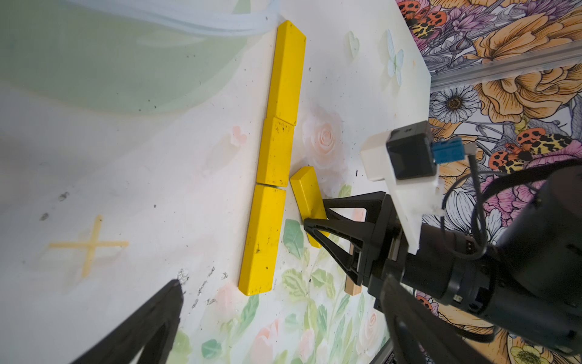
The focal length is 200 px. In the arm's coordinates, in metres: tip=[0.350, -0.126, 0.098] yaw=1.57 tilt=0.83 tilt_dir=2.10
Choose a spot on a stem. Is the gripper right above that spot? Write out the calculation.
Stem: pixel (276, 151)
Where the gripper would land: (207, 238)
Error right in the picture ≈ 0.063 m
Error up in the picture ≈ 0.064 m
Picture right, in the arm's axes = (cos(yaw), sin(yaw)) = (cos(1.57), sin(1.57)) = (0.001, 1.000)
Picture up, in the arm's axes = (-sin(yaw), cos(yaw)) = (-1.000, 0.001)
Move = error right × picture right + error up × picture up = 0.063 × (0.001, 1.000) + 0.064 × (-1.000, 0.001) = (-0.064, 0.063) m
Goal = tip + move = (0.350, -0.126) + (-0.064, 0.063) = (0.286, -0.063) m
Length of the move = √((-0.064)² + 0.063²) = 0.090 m
Lined up (within 0.02 m)? 0.090 ≥ 0.02, so no
